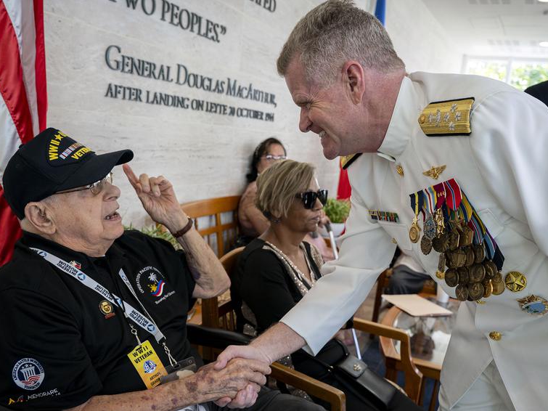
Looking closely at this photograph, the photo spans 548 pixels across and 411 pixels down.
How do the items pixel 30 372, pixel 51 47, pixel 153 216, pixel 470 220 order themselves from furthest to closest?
pixel 51 47
pixel 153 216
pixel 30 372
pixel 470 220

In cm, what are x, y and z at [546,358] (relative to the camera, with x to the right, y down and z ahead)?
(62, 35, 98)

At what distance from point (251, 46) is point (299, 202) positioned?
2061 millimetres

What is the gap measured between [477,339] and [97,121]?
7.27 ft

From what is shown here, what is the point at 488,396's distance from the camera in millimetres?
1130

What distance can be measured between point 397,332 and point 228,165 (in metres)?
2.16

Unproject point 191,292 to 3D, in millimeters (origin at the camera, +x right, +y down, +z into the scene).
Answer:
(-335, 355, 1815)

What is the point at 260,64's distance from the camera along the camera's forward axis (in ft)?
12.8

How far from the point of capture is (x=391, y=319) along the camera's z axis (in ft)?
8.67

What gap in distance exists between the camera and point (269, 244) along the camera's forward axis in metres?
2.04

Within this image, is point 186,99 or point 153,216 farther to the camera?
point 186,99

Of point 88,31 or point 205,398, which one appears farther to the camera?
point 88,31

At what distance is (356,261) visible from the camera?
139 centimetres

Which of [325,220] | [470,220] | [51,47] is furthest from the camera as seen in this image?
[325,220]

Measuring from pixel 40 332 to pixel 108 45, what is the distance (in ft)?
6.01

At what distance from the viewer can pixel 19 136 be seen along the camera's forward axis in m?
1.70

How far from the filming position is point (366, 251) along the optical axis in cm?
138

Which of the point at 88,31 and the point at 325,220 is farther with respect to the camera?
the point at 325,220

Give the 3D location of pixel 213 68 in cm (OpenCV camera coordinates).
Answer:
(-46, -103, 335)

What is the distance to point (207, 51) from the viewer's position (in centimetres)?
328

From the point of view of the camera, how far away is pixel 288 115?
4.52m

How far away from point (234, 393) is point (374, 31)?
1088mm

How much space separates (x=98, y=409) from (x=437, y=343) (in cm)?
188
